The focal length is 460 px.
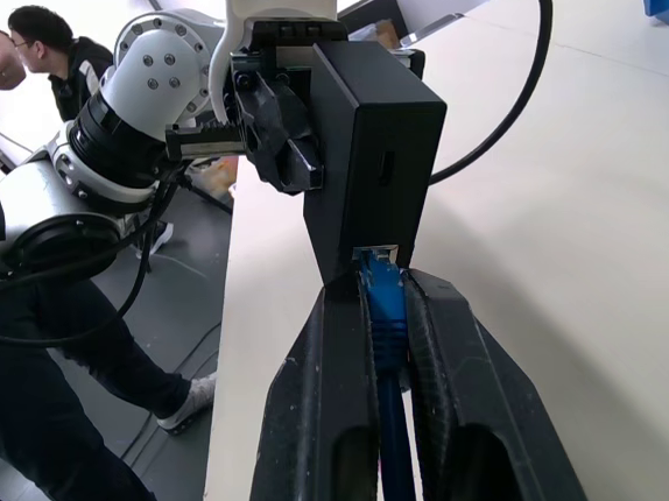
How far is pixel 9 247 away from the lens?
10.00 inches

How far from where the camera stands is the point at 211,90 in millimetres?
196

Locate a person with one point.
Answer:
[37, 35]

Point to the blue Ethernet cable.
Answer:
(387, 316)

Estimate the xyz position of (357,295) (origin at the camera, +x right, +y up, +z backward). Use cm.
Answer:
(0.4, -0.8, -8.1)

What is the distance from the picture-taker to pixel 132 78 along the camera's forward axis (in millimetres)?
239

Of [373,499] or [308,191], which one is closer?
[373,499]

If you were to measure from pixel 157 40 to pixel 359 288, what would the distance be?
0.21 metres

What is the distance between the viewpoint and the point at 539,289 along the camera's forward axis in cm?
24.9

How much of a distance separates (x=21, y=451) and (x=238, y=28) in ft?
3.23

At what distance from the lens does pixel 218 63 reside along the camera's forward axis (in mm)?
188

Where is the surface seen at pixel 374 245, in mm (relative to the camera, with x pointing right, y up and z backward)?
(10, 1, -109)

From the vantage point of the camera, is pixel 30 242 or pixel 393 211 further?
pixel 30 242

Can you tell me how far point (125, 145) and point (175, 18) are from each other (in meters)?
0.07

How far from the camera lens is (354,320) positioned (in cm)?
7.3

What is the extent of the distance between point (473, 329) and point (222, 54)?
0.16 metres

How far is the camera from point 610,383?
0.634 ft

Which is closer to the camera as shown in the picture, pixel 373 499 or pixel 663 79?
pixel 373 499

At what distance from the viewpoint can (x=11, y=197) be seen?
0.874ft
